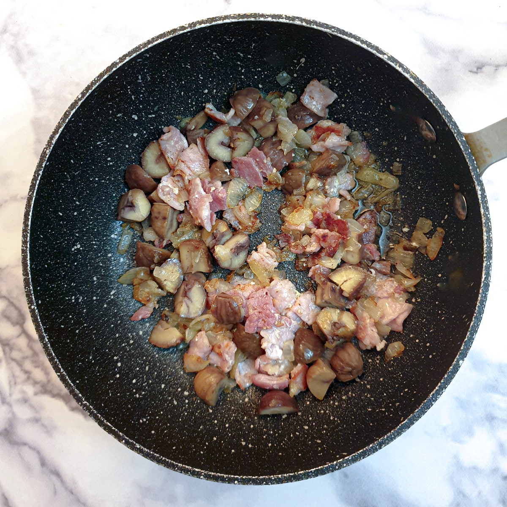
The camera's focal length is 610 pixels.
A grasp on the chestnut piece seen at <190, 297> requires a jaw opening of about 19 millimeters.
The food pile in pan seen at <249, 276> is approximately 200 millimeters in width.
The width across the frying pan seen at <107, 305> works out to 286 millimeters.
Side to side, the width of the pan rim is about 266 millimeters.
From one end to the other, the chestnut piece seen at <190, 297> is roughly 29 millimeters.
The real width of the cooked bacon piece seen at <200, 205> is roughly 16 millimeters.
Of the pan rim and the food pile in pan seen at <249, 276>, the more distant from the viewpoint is the food pile in pan.
